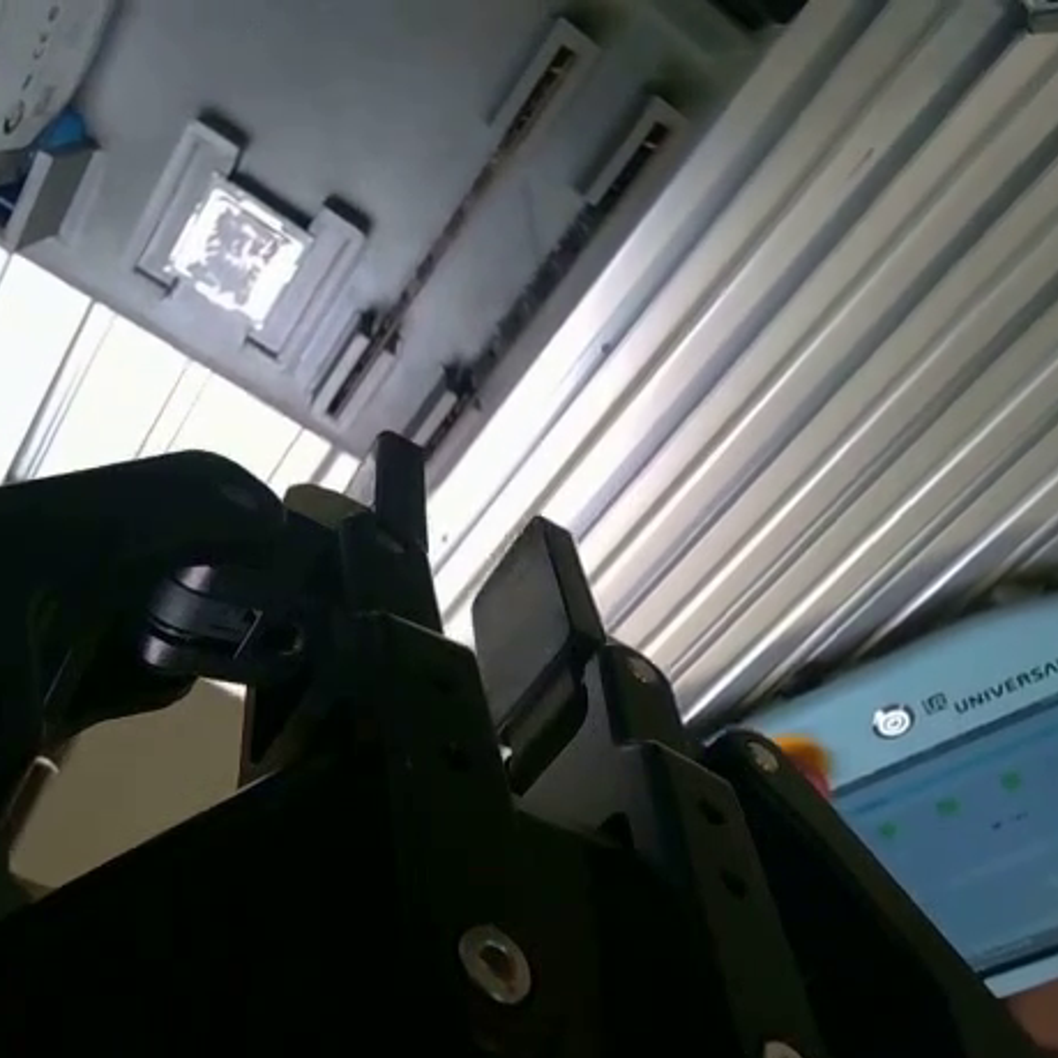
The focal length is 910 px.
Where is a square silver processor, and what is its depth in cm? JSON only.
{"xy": [238, 254], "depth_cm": 30.0}
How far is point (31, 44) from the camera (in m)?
0.236
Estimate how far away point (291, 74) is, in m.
0.284
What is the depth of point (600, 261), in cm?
31.4
